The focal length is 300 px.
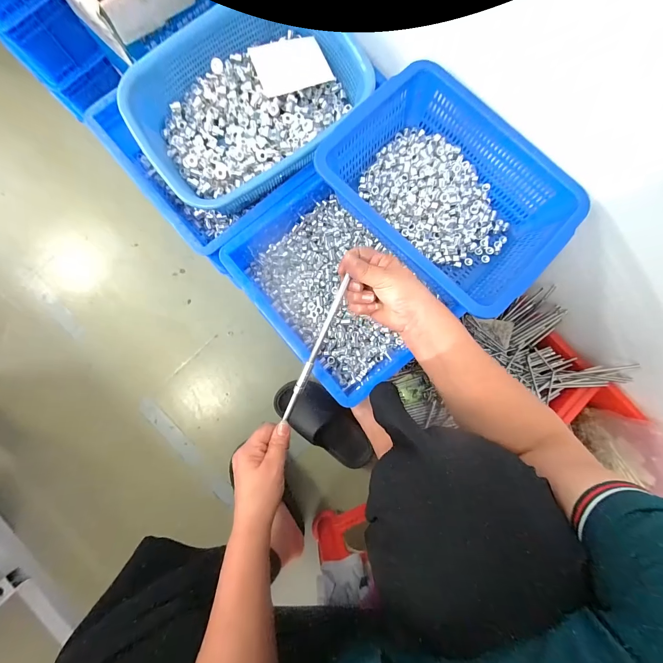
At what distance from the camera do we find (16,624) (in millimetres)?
778

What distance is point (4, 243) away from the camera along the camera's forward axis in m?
0.780

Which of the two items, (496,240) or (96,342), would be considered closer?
(496,240)

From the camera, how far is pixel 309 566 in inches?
22.94

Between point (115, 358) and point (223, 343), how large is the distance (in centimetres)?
27.4

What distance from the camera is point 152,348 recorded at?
0.761 metres

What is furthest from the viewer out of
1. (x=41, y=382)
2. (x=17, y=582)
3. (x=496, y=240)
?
(x=41, y=382)

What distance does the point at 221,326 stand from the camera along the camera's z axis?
2.479 ft

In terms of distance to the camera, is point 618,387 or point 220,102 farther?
point 618,387

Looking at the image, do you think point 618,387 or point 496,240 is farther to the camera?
point 618,387

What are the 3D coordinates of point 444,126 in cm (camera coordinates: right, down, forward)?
(16.9, -30.7, 45.1)

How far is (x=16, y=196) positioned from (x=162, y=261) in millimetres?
421

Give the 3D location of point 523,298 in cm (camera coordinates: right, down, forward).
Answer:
(38.4, -6.6, 60.3)

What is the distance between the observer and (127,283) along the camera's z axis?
0.781 meters

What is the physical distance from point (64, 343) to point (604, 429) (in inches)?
50.70

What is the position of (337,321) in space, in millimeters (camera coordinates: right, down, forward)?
(9, -17, 505)

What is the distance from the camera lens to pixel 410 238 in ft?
1.500

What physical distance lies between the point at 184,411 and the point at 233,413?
119 millimetres

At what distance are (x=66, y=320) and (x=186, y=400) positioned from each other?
36.7cm

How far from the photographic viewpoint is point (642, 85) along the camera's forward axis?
0.409 metres

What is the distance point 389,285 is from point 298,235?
0.239 metres

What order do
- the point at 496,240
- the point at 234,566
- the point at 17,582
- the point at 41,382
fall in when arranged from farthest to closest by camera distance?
the point at 41,382 → the point at 17,582 → the point at 496,240 → the point at 234,566

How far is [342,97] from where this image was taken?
1.643ft
